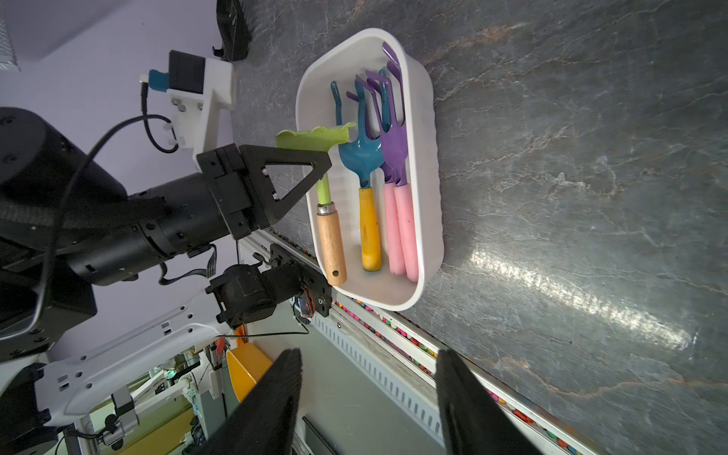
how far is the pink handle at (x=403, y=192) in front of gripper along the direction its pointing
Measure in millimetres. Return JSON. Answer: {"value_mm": 189}
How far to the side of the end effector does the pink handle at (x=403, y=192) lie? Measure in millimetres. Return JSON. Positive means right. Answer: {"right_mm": 37}
